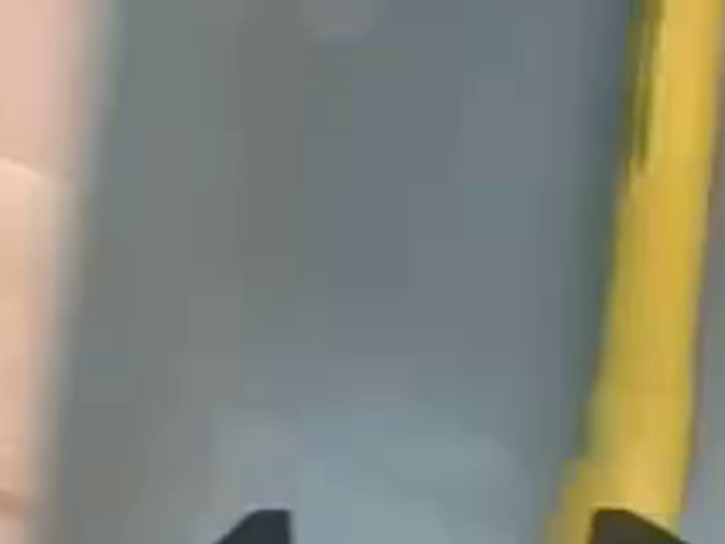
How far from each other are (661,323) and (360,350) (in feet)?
0.13

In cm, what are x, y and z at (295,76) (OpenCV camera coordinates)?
(-0.8, -2.4, 14.1)

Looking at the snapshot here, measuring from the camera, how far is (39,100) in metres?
0.14

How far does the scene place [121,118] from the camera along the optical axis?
14.4 cm

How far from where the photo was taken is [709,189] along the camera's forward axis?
13.5 cm

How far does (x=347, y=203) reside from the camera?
5.63 inches

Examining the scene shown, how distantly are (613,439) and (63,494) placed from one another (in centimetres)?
7.8

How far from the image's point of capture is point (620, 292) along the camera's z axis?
0.14 meters

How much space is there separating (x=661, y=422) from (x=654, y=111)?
0.124 feet

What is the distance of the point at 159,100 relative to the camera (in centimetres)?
14.3

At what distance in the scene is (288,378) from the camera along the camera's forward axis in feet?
0.49

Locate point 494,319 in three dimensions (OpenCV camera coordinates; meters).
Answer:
(0.017, 0.006, 0.144)

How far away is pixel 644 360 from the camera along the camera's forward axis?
13.6 centimetres

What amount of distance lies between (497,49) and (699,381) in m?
0.05

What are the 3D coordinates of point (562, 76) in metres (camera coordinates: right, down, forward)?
(0.024, -0.023, 0.137)

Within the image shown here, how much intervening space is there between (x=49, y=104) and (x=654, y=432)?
8.8 centimetres

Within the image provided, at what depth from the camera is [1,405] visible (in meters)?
0.15
